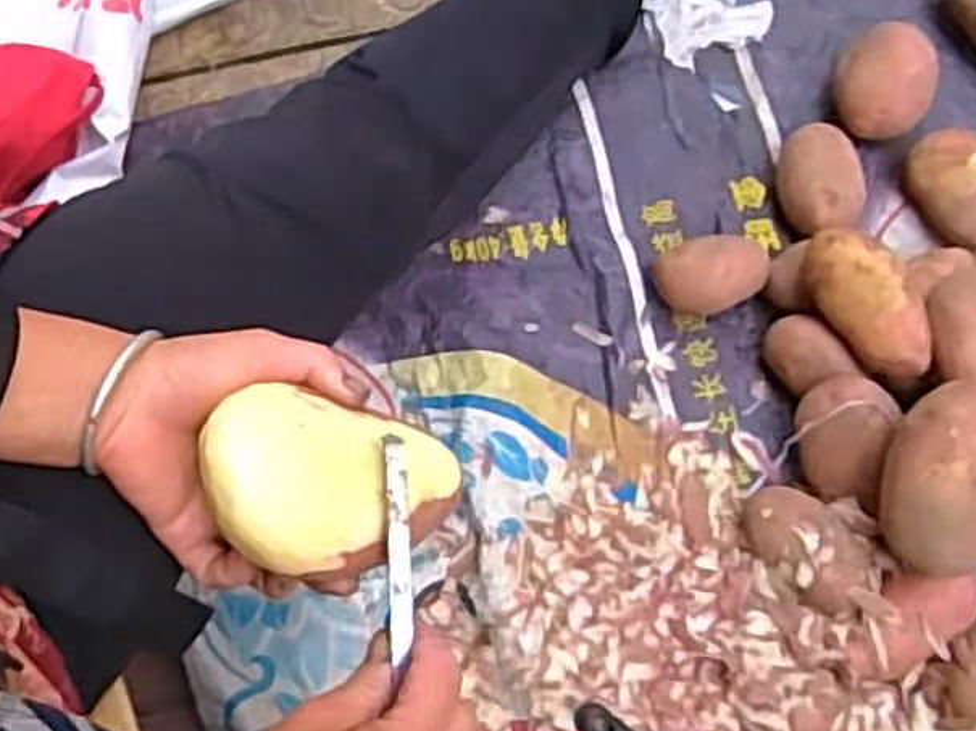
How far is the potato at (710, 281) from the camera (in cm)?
80.9
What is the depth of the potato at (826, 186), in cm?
83.7
